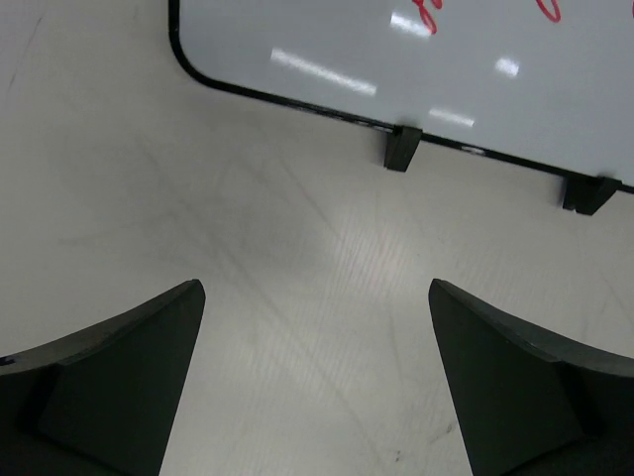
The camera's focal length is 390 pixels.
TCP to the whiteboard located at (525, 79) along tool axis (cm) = 14.0
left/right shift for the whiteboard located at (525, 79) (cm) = 12.4 right
